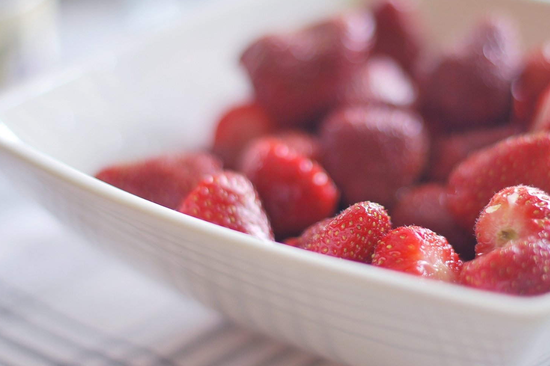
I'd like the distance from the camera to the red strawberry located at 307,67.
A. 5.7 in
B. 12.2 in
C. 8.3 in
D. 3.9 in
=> B
